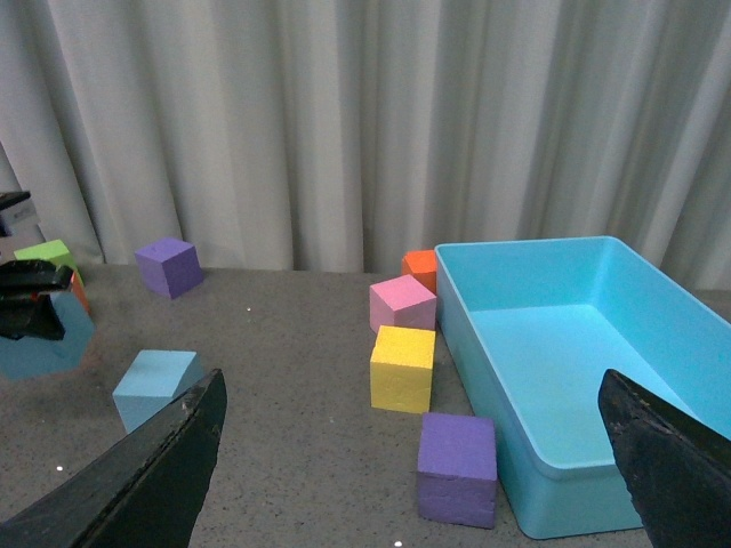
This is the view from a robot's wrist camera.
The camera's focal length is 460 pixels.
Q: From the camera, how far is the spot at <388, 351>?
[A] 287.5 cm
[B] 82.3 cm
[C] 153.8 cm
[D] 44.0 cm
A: [D]
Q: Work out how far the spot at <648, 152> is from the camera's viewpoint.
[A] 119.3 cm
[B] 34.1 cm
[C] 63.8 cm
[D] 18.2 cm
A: [C]
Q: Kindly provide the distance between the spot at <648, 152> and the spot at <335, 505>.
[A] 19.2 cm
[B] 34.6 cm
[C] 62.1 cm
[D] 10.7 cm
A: [C]
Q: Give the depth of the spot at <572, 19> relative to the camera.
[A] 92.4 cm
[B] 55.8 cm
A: [B]
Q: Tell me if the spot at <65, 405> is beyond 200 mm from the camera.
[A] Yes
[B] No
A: [A]
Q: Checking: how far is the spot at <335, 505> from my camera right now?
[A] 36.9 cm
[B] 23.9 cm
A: [A]
